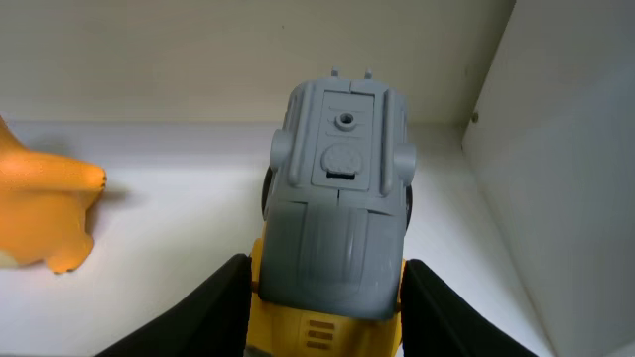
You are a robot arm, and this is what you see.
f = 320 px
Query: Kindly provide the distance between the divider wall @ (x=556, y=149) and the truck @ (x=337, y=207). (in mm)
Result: Close to 140 mm.
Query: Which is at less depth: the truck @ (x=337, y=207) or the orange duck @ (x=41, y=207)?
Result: That would be the truck.
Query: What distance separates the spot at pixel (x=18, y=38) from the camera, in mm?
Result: Roughly 248 mm from the viewpoint.
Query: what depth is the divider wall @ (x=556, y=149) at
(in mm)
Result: Roughly 162 mm from the viewpoint.
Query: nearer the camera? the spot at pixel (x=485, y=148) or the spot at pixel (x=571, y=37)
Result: The spot at pixel (x=571, y=37) is nearer.
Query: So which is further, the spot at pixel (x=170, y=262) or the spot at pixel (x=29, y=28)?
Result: I'd go with the spot at pixel (x=29, y=28).
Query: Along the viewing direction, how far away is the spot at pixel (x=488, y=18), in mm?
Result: The spot at pixel (x=488, y=18) sits about 229 mm away.
